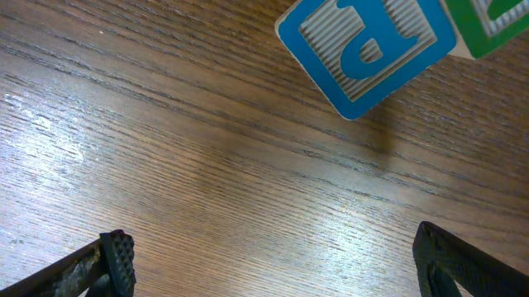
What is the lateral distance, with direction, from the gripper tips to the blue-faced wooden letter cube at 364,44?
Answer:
right by 0.023 metres
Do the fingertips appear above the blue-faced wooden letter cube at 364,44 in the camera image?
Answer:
no
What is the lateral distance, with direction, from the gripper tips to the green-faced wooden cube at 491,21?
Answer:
right by 0.049 metres
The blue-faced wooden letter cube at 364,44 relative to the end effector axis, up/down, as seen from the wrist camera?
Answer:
up by 0.067 metres
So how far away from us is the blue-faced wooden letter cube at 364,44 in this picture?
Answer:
approx. 0.060 metres
